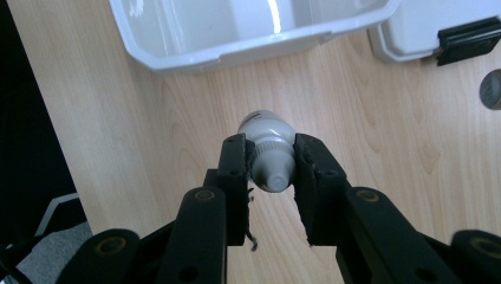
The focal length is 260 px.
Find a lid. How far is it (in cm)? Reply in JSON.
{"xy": [427, 28], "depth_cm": 26.1}
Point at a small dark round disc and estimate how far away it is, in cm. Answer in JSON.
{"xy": [493, 89], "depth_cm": 30.7}
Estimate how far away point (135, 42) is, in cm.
14.8
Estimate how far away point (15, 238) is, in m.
0.39
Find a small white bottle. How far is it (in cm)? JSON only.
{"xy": [268, 147], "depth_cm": 9.9}
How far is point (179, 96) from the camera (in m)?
0.28
